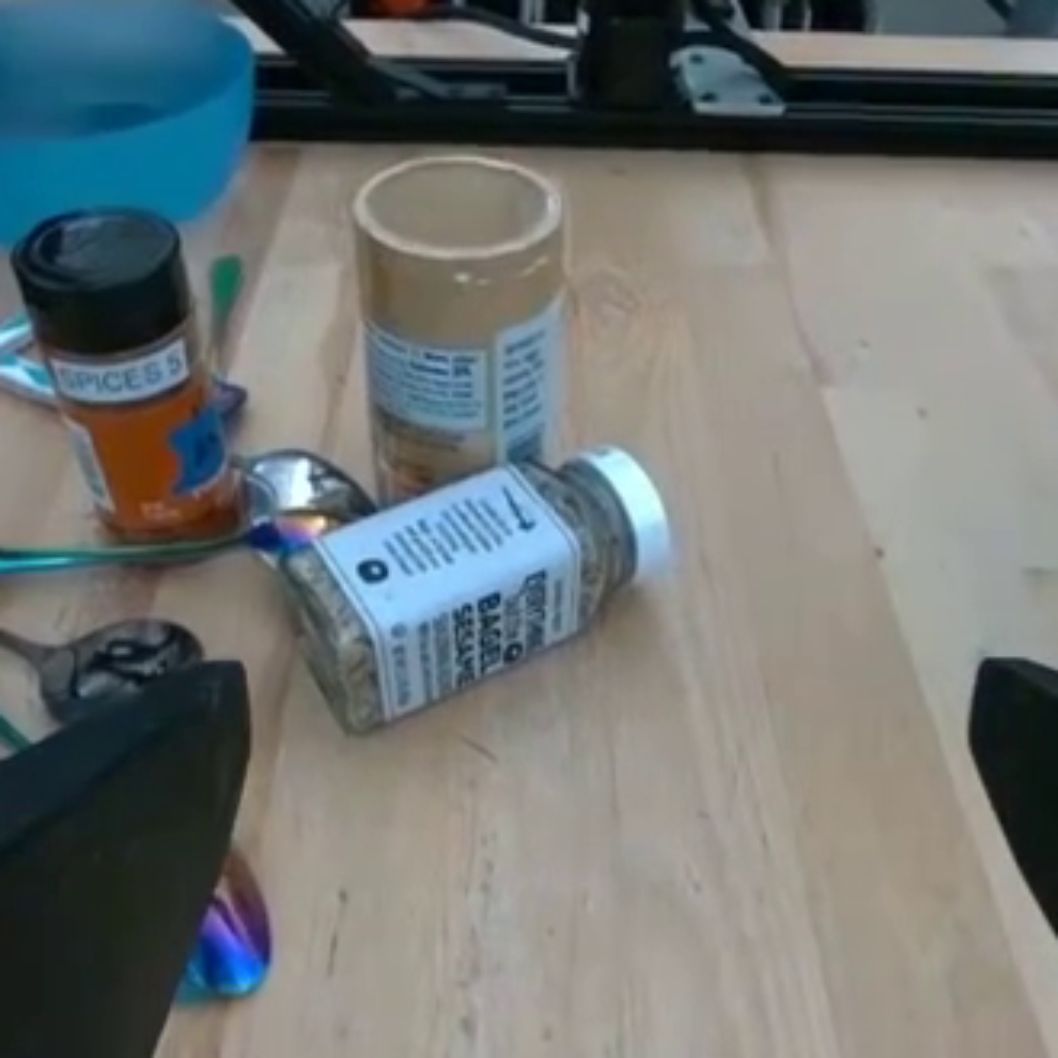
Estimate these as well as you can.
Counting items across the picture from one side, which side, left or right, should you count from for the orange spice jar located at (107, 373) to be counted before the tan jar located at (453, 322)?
left
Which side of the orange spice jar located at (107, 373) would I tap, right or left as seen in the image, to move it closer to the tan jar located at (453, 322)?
left
